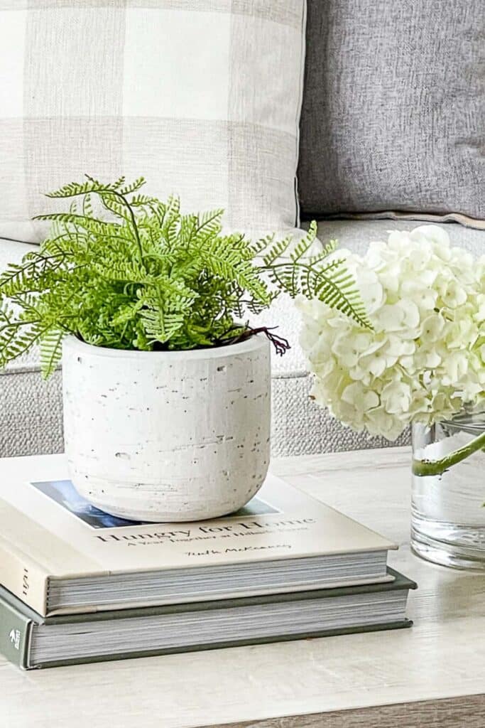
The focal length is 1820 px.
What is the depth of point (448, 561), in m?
1.346
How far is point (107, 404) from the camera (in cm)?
123.7
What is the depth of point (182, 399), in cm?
123.2
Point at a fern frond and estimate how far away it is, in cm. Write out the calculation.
Location: (80, 188)
Edge pixels: (46, 193), (115, 183)
Apparent span = √((115 - 46)² + (193 - 183)²) = 70 px
Real span ≈ 4.8 cm
Distance from the camera = focal length × real span / apparent span = 1820 × 4.8 / 70 = 124.8 cm
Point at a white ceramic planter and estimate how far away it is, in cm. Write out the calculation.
Location: (167, 428)
Edge pixels: (64, 426), (269, 429)
Apparent span = √((269 - 64)² + (429 - 426)²) = 205 px
Real span ≈ 14.0 cm
Distance from the camera = focal length × real span / apparent span = 1820 × 14.0 / 205 = 124.3 cm
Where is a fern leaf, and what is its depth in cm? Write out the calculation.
Location: (51, 350)
Edge pixels: (46, 378), (55, 328)
Apparent span = √((55 - 46)² + (378 - 328)²) = 51 px
Real span ≈ 3.6 cm
Distance from the camera = focal length × real span / apparent span = 1820 × 3.6 / 51 = 128.5 cm
